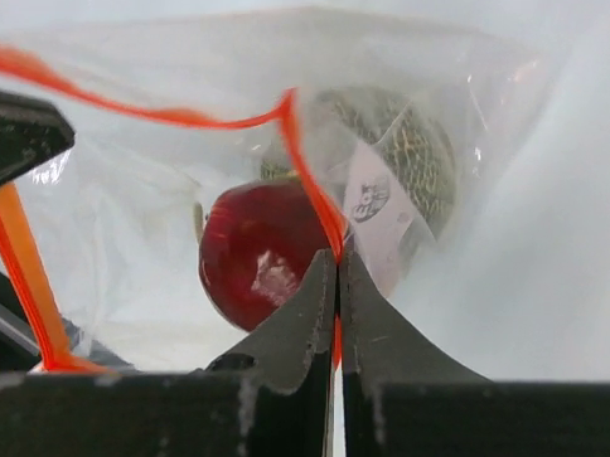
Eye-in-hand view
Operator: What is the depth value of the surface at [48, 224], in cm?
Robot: The surface at [48, 224] sits about 49.2 cm away.
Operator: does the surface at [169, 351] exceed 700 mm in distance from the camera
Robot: no
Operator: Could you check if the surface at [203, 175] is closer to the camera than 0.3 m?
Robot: no
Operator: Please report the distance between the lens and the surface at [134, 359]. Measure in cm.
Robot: Approximately 44.4 cm.
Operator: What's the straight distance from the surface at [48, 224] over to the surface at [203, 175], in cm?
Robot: Close to 16.9 cm.
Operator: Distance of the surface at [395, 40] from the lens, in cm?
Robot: Roughly 42.1 cm.
